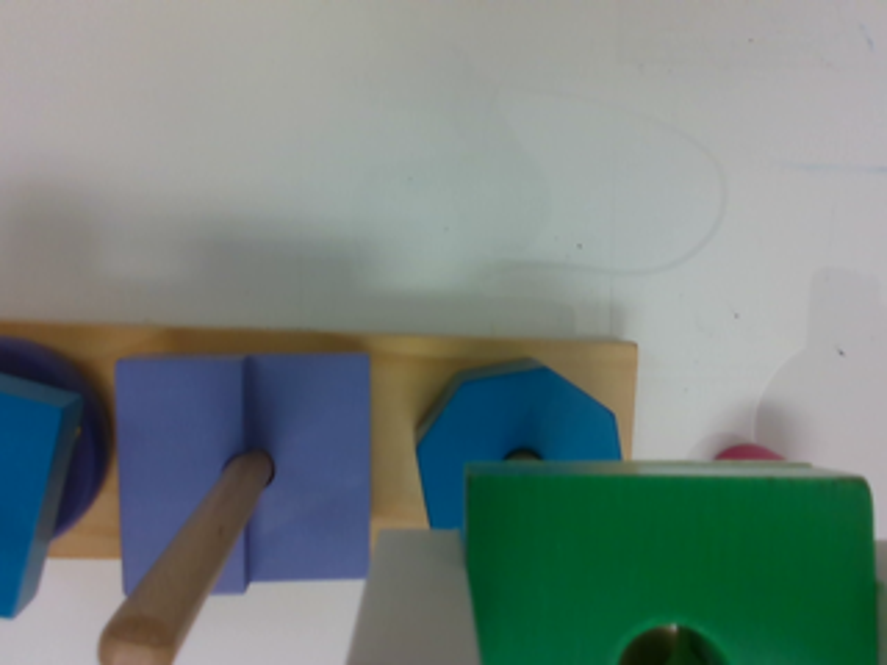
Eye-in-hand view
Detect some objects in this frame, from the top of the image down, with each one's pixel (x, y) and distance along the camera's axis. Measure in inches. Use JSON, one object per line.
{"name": "purple round disc", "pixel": [18, 358], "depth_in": 11.2}
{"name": "wooden peg board", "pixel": [408, 372], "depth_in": 12.4}
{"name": "blue block", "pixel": [500, 411], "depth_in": 11.2}
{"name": "blue block", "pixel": [309, 414], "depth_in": 11.1}
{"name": "purple square block", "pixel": [181, 419], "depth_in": 10.7}
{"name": "blue block", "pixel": [37, 422], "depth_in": 9.8}
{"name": "blue block", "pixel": [178, 422], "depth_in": 10.7}
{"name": "red round object", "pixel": [749, 450], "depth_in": 13.1}

